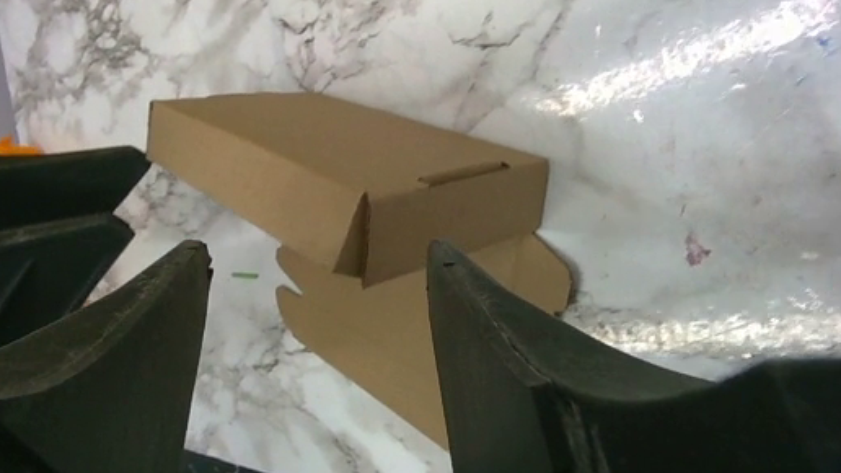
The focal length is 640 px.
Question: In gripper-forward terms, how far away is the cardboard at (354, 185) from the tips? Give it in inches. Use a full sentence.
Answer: The forward offset of the cardboard at (354, 185) from the gripper's fingertips along the gripper's pointing direction is 1.0 inches.

